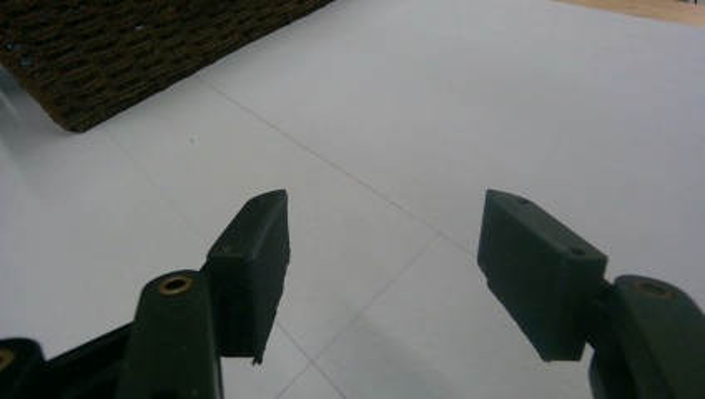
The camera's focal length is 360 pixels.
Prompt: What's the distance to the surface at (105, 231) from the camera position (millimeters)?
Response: 227

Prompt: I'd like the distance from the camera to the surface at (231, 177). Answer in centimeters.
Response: 24.6

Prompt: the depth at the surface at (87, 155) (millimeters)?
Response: 283

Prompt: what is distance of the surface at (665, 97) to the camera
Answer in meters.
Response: 0.243

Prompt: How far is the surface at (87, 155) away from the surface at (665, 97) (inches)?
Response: 16.8

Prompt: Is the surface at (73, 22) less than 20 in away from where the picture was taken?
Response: yes

